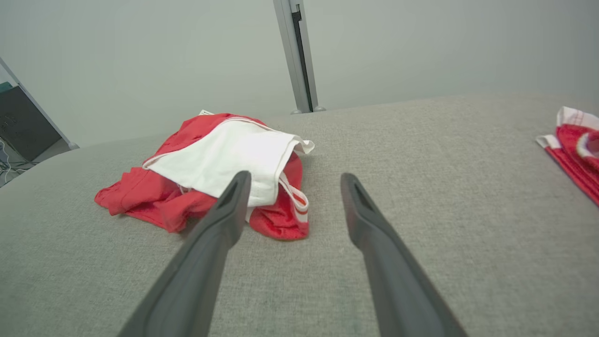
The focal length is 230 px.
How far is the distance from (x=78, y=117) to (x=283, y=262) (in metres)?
1.08

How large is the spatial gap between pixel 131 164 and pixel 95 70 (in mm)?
590

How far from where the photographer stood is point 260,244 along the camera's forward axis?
0.18 m

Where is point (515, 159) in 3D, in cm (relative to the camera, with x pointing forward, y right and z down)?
(20.5, 20.4, -0.6)

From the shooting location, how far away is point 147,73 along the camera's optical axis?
0.68 m

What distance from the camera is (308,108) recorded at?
688 mm

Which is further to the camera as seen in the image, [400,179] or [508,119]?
[508,119]

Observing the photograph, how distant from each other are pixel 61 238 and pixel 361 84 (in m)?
0.65

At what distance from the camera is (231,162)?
0.19 meters

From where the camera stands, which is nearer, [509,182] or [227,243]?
[227,243]

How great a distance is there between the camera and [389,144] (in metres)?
0.26

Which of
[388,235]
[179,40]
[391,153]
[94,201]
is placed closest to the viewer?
[388,235]

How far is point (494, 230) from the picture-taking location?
0.514 ft

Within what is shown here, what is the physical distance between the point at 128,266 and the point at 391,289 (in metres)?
0.22

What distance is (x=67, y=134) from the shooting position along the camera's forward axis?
0.90 m

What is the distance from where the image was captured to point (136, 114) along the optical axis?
0.78 meters

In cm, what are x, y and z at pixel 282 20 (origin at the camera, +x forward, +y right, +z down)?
(55.6, -3.6, -35.5)

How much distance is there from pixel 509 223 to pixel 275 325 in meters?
0.18

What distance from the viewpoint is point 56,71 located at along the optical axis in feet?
2.35

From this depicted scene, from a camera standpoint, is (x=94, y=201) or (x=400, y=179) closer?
(x=400, y=179)

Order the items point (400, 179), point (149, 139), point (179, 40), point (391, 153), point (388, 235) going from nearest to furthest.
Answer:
point (388, 235) < point (400, 179) < point (391, 153) < point (149, 139) < point (179, 40)

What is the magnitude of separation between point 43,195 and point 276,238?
419mm

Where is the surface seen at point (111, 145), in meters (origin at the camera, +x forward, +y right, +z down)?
(0.467, -0.386, -0.041)
